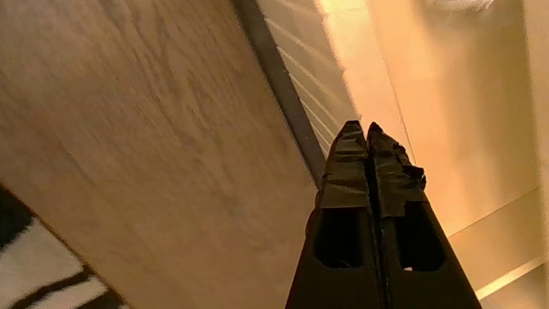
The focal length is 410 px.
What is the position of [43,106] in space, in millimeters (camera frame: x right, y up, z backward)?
(-284, 59, -552)

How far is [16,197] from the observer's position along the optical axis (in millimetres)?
588

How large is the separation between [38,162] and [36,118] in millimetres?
61

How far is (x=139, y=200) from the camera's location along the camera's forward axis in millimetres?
632

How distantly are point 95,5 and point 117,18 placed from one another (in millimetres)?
26

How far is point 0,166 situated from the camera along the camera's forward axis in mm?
568

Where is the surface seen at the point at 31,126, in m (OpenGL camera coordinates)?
(-0.302, 0.035, -0.559)

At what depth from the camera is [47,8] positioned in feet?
1.666

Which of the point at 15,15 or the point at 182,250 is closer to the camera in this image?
the point at 15,15

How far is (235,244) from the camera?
27.64 inches

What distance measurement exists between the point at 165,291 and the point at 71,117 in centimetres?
31.9

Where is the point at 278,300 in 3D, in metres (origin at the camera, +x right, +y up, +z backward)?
(0.011, -0.277, -0.783)

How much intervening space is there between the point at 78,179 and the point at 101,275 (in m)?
0.166

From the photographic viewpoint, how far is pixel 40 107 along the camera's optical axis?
1.809 feet

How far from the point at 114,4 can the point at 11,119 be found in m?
0.192

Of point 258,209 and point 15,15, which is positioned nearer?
point 15,15

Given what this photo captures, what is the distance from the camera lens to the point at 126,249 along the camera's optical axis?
0.660 meters

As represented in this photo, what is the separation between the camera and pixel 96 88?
0.556m

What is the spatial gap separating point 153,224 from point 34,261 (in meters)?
0.164

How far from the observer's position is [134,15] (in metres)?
0.529
